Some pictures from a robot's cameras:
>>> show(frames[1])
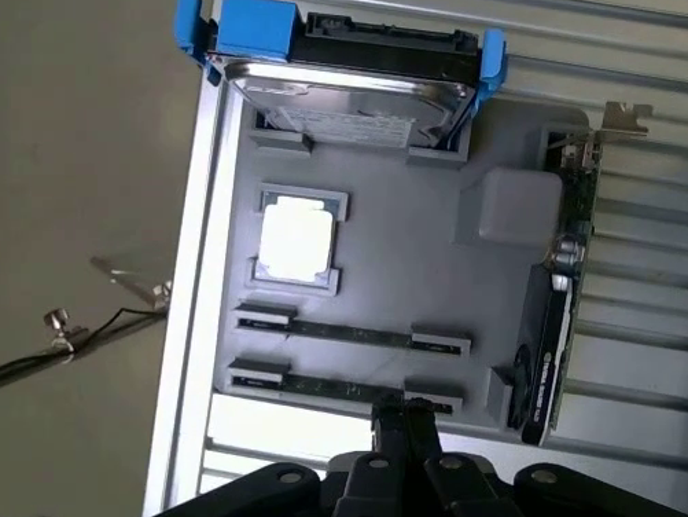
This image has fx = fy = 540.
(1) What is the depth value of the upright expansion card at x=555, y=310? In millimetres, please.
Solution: 264mm
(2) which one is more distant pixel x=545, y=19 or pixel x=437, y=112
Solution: pixel x=545, y=19
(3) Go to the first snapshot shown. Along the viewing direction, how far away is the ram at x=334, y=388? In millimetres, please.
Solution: 335mm
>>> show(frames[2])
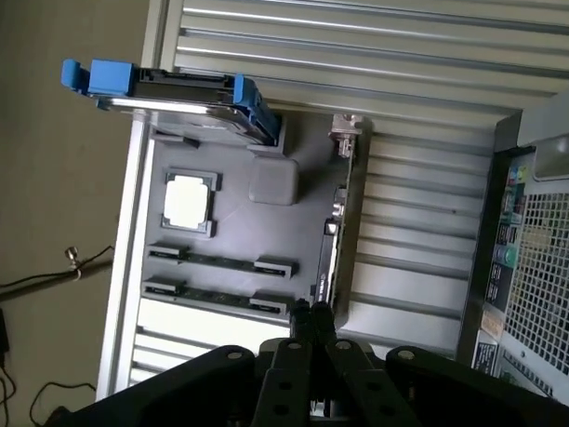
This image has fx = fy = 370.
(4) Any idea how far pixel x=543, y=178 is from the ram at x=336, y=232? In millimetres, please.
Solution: 159mm
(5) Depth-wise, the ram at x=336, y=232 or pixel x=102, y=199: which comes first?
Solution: the ram at x=336, y=232
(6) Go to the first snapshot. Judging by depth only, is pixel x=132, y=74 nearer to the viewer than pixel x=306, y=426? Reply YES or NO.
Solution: NO
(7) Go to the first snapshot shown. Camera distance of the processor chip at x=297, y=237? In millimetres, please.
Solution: 331mm
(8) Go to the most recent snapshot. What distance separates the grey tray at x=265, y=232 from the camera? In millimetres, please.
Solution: 361mm
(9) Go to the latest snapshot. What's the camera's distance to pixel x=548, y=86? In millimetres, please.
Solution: 334mm
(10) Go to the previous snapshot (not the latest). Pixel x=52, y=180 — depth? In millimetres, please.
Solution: 1237mm
